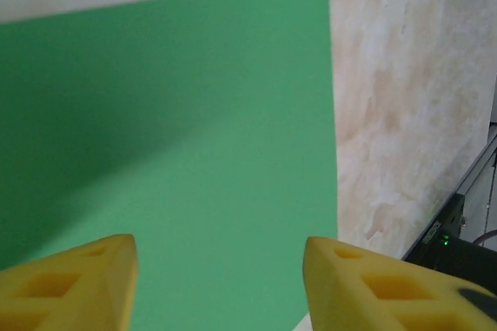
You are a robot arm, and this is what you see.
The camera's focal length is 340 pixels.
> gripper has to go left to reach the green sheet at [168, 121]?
yes
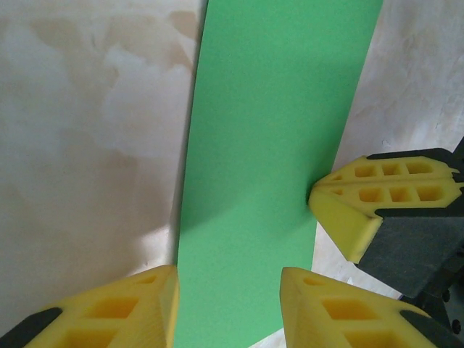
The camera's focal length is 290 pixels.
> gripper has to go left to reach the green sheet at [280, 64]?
no
